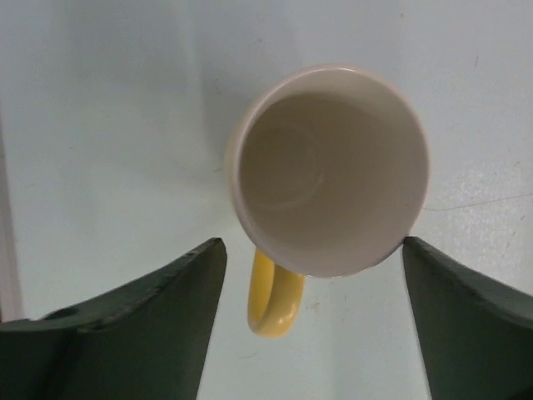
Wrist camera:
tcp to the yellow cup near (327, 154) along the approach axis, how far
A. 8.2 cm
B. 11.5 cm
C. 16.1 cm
A

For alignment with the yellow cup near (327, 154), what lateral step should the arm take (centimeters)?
Right by 0.9 cm

